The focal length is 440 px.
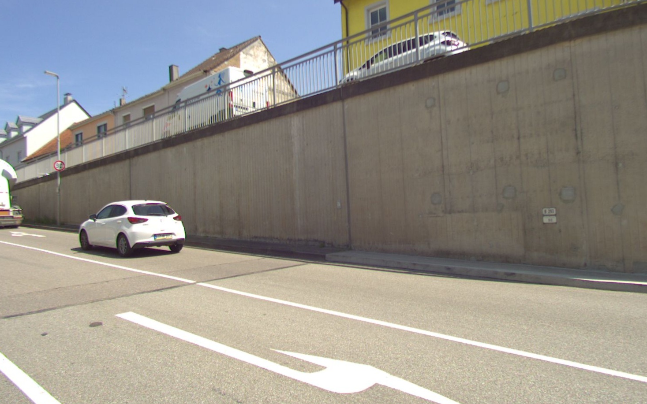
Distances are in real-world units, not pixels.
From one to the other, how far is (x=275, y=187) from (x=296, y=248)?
1.92 m

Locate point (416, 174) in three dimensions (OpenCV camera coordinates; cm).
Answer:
(214, -61, 1021)

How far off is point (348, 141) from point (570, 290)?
6117 millimetres

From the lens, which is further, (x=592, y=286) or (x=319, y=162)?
(x=319, y=162)

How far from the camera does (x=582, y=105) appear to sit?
822 cm

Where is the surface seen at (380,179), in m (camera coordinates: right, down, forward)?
(1.39, -0.53, 10.83)

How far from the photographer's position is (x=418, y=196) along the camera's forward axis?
1019 centimetres

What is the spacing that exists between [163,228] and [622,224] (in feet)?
31.9

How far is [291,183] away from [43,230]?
61.5 feet

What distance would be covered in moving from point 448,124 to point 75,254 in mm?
11457

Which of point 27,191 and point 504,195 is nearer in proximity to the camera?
point 504,195

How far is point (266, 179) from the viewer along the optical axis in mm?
13485

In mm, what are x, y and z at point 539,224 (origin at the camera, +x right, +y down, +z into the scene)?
(4164, 428, 8595)

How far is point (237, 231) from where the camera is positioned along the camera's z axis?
14313mm

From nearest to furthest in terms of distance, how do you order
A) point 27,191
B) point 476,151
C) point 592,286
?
point 592,286, point 476,151, point 27,191

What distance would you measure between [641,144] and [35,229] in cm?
2844

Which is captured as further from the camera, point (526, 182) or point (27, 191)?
point (27, 191)

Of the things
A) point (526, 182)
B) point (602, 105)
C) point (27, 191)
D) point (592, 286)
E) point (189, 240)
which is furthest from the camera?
point (27, 191)

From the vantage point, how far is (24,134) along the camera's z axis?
164 ft

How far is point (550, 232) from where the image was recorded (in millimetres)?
8499

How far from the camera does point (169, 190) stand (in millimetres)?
17112

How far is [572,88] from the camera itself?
839 cm

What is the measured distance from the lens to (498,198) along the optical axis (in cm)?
913
